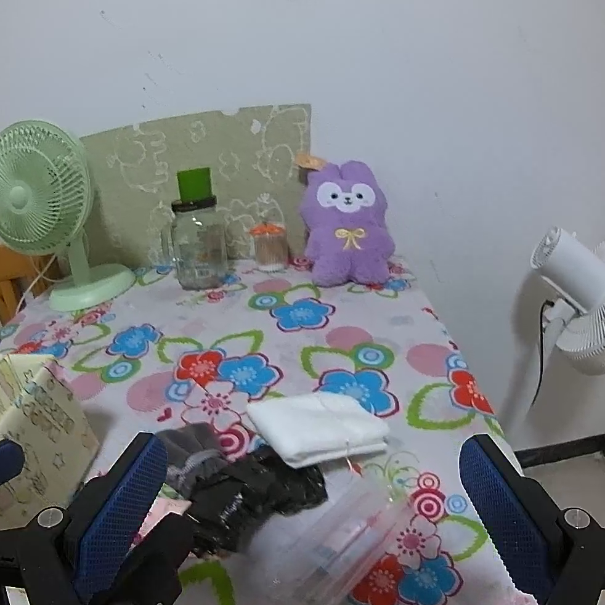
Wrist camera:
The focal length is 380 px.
A snug case is made for the purple plush toy and another for the white cloth at (310, 428). Which case should the gripper reach for to store the white cloth at (310, 428), the bigger box or the smaller box? the smaller box
Would recording the width of the purple plush toy in place of the width of the white cloth at (310, 428) underestimate or overestimate the true width of the white cloth at (310, 428)? overestimate
